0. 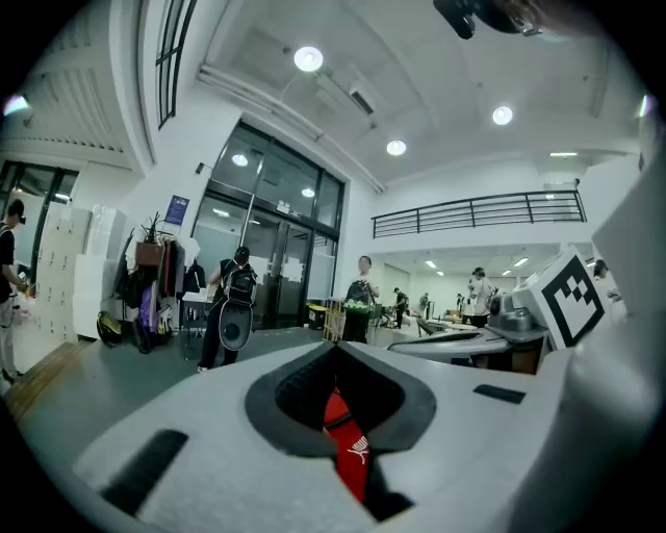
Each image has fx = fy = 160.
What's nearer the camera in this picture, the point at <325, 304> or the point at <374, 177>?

The point at <325, 304>.

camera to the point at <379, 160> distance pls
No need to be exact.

420 cm.

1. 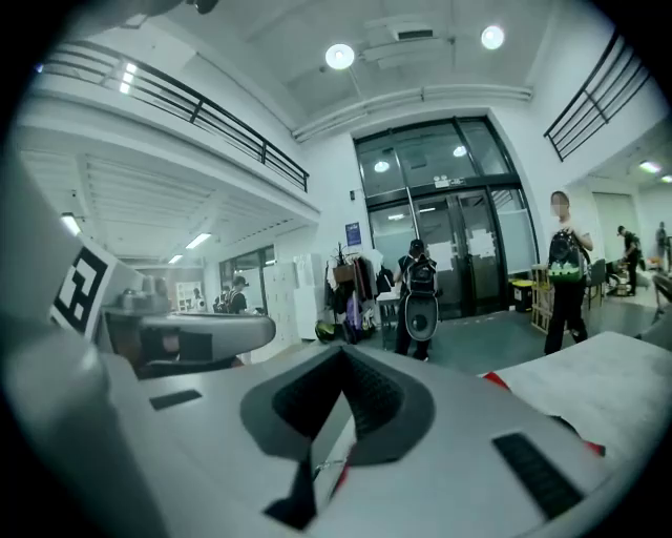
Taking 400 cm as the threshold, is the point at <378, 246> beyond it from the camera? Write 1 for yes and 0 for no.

0

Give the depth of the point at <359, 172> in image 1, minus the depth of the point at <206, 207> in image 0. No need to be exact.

80 cm.

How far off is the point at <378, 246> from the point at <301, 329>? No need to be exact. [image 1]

226 cm.

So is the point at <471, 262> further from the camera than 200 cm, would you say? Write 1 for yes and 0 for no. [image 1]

1

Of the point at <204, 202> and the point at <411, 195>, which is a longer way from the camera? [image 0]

The point at <411, 195>.

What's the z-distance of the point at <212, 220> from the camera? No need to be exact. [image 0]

237 cm.

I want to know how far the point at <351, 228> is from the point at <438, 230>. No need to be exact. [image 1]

170 cm.

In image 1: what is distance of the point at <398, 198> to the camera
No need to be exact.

294 cm.

